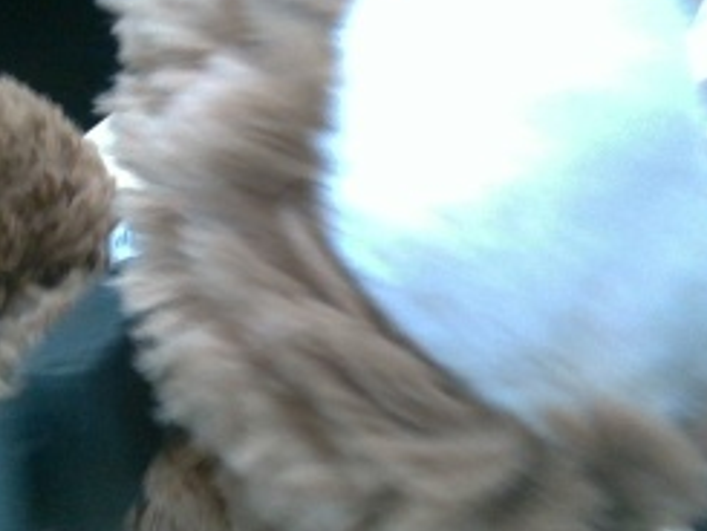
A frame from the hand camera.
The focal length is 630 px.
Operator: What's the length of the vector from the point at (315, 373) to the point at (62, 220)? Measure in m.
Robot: 0.082 metres.
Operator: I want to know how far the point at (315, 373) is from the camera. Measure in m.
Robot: 0.074 metres.
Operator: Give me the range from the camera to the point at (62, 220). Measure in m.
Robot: 0.129 metres.
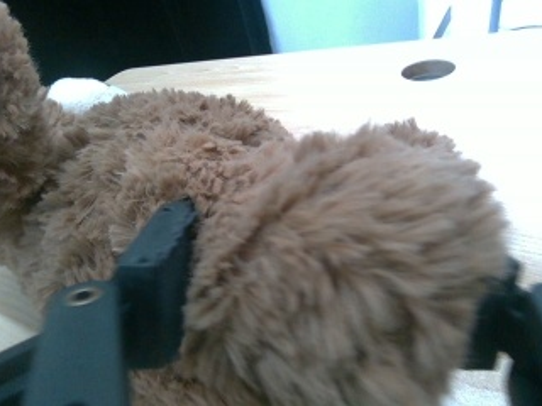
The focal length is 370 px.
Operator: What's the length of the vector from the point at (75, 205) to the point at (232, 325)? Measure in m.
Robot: 0.080 metres.
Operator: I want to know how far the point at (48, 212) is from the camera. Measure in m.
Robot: 0.137 metres.
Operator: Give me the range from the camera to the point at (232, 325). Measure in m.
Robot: 0.076 metres.
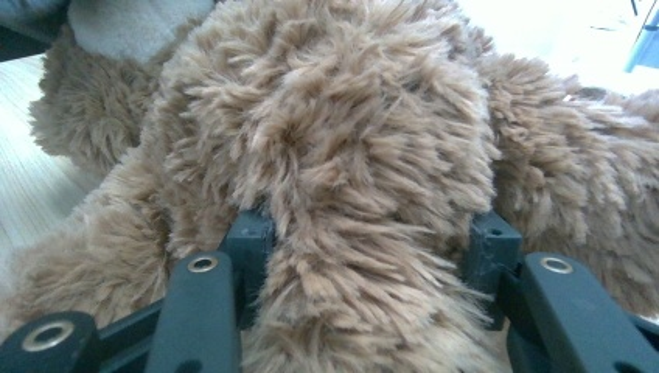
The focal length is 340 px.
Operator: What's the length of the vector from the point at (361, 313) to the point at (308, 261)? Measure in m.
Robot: 0.016 metres.
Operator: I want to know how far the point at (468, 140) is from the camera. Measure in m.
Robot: 0.081 metres.
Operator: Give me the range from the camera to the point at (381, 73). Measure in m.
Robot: 0.083 metres.
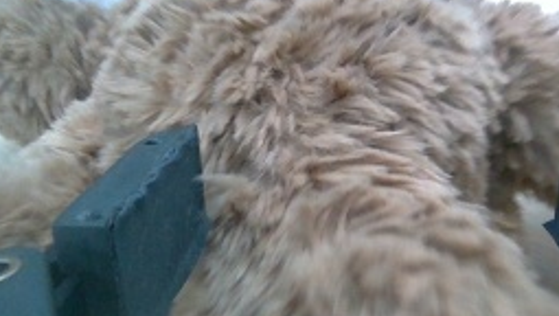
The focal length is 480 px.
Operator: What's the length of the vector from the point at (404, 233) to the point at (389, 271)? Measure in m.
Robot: 0.007 metres.
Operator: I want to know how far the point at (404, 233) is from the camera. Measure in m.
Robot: 0.074 metres.
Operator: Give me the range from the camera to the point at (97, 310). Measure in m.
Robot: 0.069 metres.
